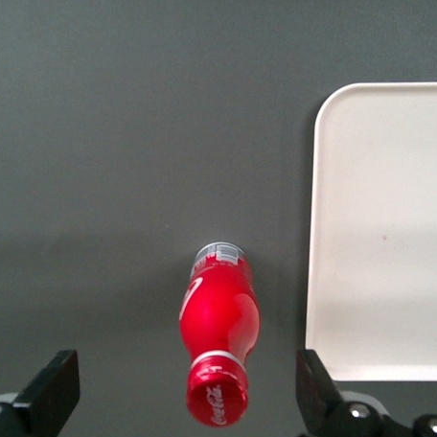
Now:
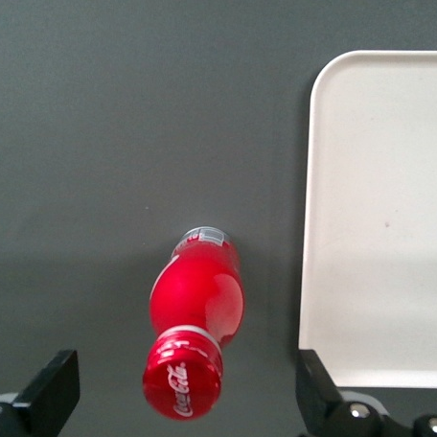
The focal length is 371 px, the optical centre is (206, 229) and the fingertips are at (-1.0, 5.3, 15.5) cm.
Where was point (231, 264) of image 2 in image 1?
[246, 282]
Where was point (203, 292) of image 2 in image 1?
[227, 316]
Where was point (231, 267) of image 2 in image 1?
[247, 286]
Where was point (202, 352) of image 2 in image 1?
[233, 375]
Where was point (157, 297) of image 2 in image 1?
[187, 320]
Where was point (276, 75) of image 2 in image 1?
[283, 104]
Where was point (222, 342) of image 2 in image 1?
[245, 360]
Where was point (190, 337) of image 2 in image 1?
[222, 362]
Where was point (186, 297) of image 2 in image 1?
[214, 323]
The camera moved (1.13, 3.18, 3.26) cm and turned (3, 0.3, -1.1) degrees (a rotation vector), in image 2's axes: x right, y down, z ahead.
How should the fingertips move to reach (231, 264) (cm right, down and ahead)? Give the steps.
Same point in image 1: (246, 282)
Lens distortion: small
Corrected for the turn = (246, 282) rotated by (-3, -0.3, 1.1) degrees = (243, 303)
Shift in y = 303 - 264 = 39 px
Pixels from centre = 303 - 229 = 74 px
Depth = (focal length * move down - pixels from centre * move ahead) / shift = (371 * 3.18 - 74 * 3.26) / 39 = (1179.78 - 241.24) / 39 = 938.54 / 39 = 24.1 cm
Right of the camera = (x - centre x) * depth / focal length = (231 - 206) * 24.1 / 371 = 1.6 cm
Down from the camera = (y - centre y) * depth / focal length = (264 - 229) * 24.1 / 371 = 2.3 cm
From the fingertips = (right, down, depth) - fingertips = (1.6, 2.3, 24.1) - (-1.0, 5.3, 15.5) = (2.6, -3.0, 8.6) cm
Between the fingers? no
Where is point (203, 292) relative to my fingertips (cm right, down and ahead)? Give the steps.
Same point in image 1: (227, 316)
Lens distortion: small
Corrected for the turn = (227, 316) rotated by (-3, -0.3, 1.1) degrees = (223, 337)
Shift in y = 337 - 292 = 45 px
Pixels from centre = 337 - 229 = 108 px
Depth = (focal length * move down - pixels from centre * move ahead) / shift = (371 * 3.18 - 108 * 3.26) / 45 = (1179.78 - 352.08) / 45 = 827.7 / 45 = 18.4 cm
Right of the camera = (x - centre x) * depth / focal length = (203 - 206) * 18.4 / 371 = -0.1 cm
Down from the camera = (y - centre y) * depth / focal length = (292 - 229) * 18.4 / 371 = 3.1 cm
From the fingertips = (right, down, depth) - fingertips = (-0.1, 3.1, 18.4) - (-1.0, 5.3, 15.5) = (0.9, -2.2, 2.9) cm
Between the fingers? no
